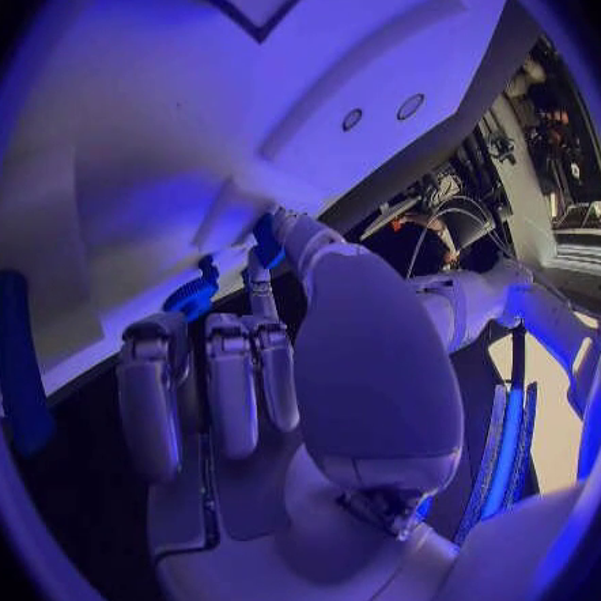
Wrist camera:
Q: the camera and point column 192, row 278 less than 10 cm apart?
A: No
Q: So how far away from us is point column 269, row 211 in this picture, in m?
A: Approx. 0.123 m
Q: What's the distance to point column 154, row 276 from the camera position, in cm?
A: Approx. 10.3 cm
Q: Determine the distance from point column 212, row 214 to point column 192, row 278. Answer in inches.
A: Approx. 3.2 in
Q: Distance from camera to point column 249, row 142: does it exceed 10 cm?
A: No
